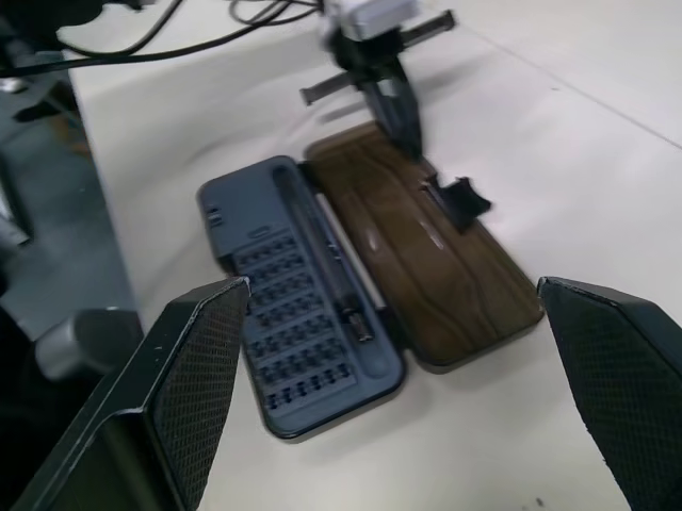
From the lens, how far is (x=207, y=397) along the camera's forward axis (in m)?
0.074

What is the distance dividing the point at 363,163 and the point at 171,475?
0.285 meters

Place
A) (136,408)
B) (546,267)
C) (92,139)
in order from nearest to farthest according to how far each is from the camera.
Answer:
1. (136,408)
2. (546,267)
3. (92,139)

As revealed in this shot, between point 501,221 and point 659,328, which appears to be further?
point 501,221

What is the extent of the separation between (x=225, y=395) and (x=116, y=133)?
398 millimetres

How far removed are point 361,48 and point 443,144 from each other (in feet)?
0.313

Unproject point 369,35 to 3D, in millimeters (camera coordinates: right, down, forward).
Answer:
(21, -141, 266)

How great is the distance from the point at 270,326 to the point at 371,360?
0.209 ft

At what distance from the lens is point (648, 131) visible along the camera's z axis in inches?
12.49

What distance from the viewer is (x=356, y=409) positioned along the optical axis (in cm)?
22.3

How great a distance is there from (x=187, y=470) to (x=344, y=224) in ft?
0.765

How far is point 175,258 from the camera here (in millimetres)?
300

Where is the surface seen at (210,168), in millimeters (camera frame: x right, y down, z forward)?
(-105, -73, 352)

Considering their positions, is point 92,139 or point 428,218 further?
point 92,139

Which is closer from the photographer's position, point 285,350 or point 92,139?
point 285,350

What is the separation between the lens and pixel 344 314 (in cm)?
24.5

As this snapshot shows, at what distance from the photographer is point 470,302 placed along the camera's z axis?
244 mm

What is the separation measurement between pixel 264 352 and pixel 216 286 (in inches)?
6.31

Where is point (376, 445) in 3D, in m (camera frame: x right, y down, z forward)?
(0.021, 0.096, 0.212)

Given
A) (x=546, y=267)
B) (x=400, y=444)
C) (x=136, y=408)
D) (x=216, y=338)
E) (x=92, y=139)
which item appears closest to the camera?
(x=136, y=408)

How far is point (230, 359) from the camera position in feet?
0.288

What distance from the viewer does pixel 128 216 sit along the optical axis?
1.091ft

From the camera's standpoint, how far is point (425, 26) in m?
0.375
